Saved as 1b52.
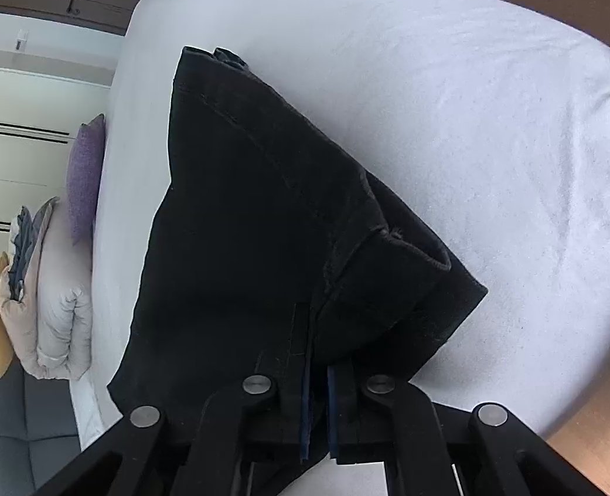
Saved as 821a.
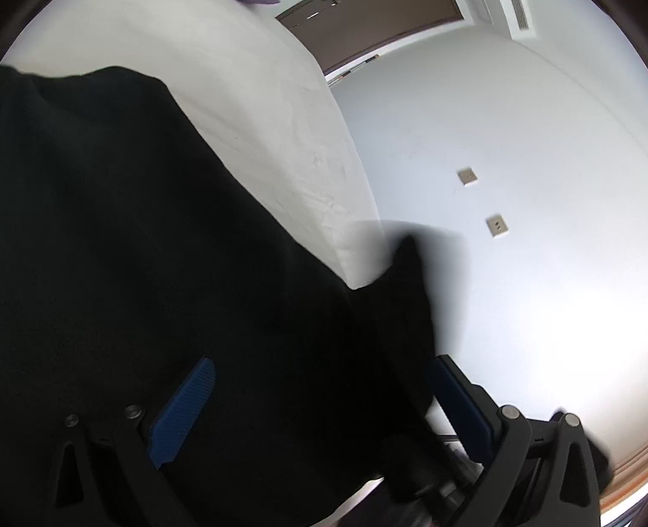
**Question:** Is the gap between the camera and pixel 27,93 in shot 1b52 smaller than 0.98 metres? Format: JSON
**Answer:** {"answer": false}

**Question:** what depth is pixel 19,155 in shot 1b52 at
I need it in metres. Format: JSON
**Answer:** {"answer_m": 1.95}

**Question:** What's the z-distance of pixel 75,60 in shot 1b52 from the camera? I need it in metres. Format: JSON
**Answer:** {"answer_m": 2.13}

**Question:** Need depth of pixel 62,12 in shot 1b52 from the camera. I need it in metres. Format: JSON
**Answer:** {"answer_m": 1.84}

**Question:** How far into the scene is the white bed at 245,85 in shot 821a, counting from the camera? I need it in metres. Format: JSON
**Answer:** {"answer_m": 0.28}

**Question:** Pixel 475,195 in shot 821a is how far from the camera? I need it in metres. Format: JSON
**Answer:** {"answer_m": 1.09}

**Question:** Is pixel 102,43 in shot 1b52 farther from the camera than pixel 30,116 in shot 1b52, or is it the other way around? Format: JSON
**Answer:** {"answer": "pixel 102,43 in shot 1b52"}

